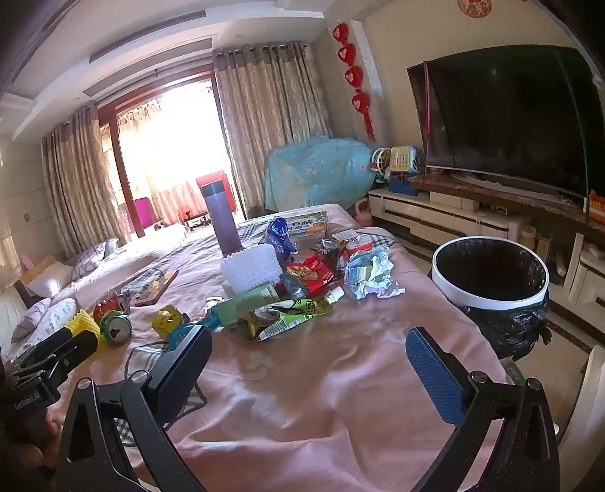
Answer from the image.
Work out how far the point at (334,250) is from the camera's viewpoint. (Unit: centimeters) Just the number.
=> 39.1
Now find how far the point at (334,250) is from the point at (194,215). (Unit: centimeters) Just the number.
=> 368.5
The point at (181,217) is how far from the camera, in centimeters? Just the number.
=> 341.4
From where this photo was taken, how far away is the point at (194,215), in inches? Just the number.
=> 136.6
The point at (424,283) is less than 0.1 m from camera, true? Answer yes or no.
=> No.
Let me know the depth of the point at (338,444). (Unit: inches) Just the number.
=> 5.7
